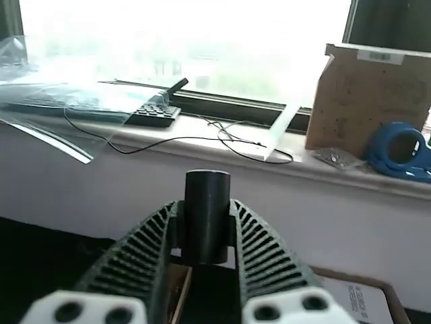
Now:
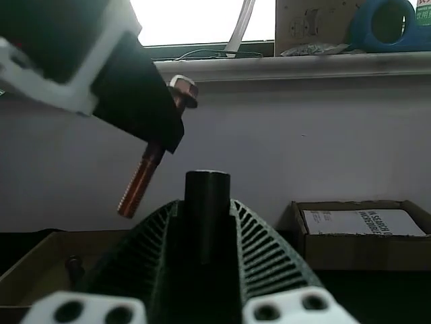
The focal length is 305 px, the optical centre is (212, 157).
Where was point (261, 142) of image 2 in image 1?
[280, 214]
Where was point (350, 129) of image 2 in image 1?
[354, 221]
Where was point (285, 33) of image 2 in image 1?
[317, 130]
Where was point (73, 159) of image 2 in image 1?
[132, 194]
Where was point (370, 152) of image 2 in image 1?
[366, 241]
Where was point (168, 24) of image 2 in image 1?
[223, 82]
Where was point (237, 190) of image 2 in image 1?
hidden
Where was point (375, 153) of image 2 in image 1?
[370, 243]
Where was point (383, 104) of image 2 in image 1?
[384, 209]
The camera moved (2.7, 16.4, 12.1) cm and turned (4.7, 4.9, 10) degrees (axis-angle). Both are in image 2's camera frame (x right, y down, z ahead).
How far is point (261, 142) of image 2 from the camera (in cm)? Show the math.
In image 1: (280, 214)
Lens distortion: small
With the camera's turn undone = (280, 214) rotated by (-4.7, -4.9, -10) degrees = (265, 229)
Disparity in y = 229 - 142 = 87 px
Pixels from centre = 229 - 157 = 72 px
Depth = (focal length * move down - pixels from centre * move ahead) / disparity = (305 * 16.4 - 72 * 12.1) / 87 = (5002 - 871.2) / 87 = 4130.8 / 87 = 47.5 cm
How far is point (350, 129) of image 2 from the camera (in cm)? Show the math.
In image 1: (354, 221)
Lens distortion: small
With the camera's turn undone = (354, 221) rotated by (-4.7, -4.9, -10) degrees = (336, 222)
Disparity in y = 222 - 129 = 93 px
Pixels from centre = 222 - 157 = 65 px
Depth = (focal length * move down - pixels from centre * move ahead) / disparity = (305 * 16.4 - 65 * 12.1) / 93 = (5002 - 786.5) / 93 = 4215.5 / 93 = 45.3 cm
